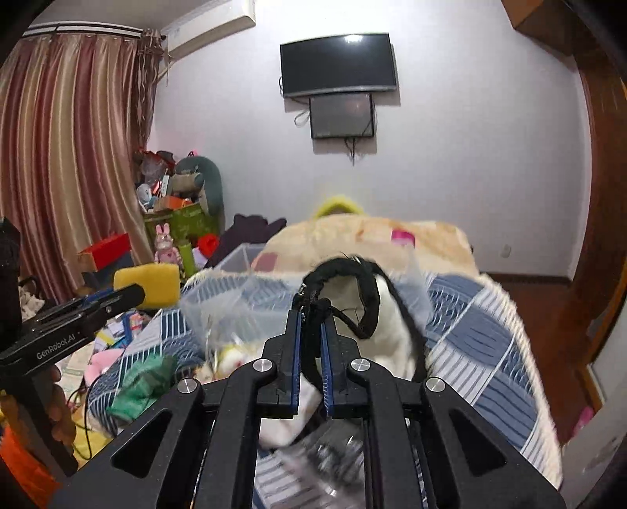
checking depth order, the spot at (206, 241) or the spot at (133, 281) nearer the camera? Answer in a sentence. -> The spot at (133, 281) is nearer the lens.
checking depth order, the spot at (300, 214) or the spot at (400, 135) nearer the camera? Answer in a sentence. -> The spot at (400, 135) is nearer the lens.
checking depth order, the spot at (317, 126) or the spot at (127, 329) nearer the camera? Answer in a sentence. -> The spot at (127, 329) is nearer the lens.
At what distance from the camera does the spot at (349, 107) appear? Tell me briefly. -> Somewhere near 1.24 metres.
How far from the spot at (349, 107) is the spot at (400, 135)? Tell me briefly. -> 0.36 metres or so.
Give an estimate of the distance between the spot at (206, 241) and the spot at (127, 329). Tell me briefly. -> Roughly 0.66 metres.
